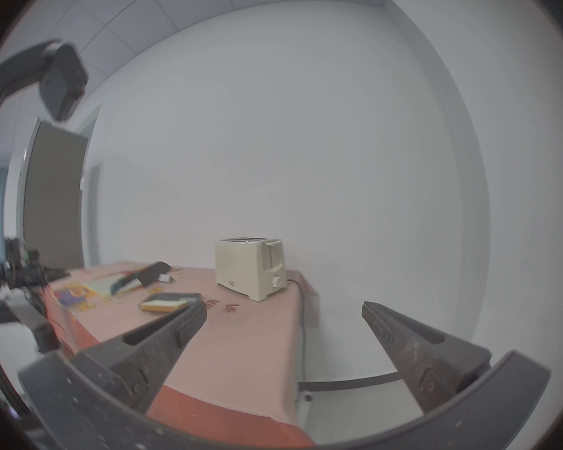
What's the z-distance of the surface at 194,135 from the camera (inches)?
30.7 in

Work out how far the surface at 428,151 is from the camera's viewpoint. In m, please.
0.606 m

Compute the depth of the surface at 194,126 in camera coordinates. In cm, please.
78.3 cm

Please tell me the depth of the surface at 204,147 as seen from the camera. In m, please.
0.770 m

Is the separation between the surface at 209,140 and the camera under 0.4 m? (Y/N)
N

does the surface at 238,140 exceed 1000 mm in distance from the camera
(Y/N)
N

